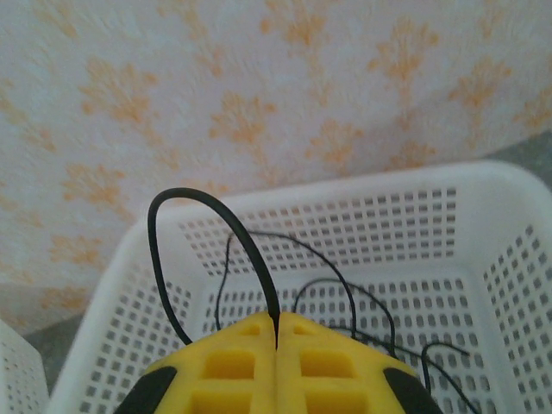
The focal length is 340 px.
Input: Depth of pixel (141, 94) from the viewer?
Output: About 24.7 centimeters.
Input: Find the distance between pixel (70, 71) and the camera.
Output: About 22.5 centimeters.
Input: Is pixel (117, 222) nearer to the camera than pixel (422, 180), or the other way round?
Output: Pixel (422, 180).
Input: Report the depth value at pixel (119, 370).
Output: About 27.4 centimeters.
